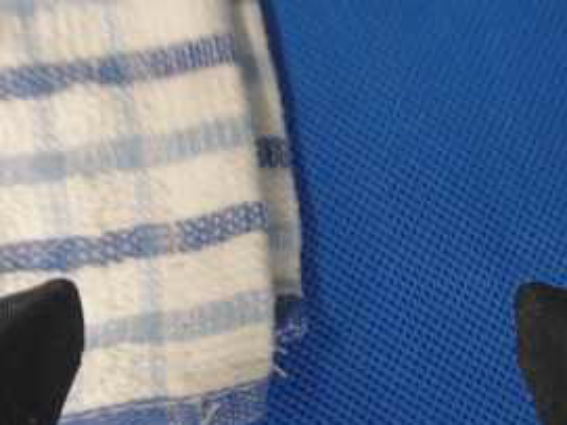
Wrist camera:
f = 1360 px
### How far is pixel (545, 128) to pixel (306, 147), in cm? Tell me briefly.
Pixel (545, 128) and pixel (306, 147) sit about 4.1 cm from each other.

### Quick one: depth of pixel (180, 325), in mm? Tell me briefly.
Pixel (180, 325) is at a depth of 216 mm.

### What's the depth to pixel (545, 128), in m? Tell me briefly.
Pixel (545, 128) lies at roughly 0.231 m from the camera.

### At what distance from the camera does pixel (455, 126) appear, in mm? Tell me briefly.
Pixel (455, 126) is at a depth of 230 mm.

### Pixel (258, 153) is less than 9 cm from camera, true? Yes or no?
No

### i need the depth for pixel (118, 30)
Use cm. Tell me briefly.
The estimated depth of pixel (118, 30) from the camera is 22.5 cm.

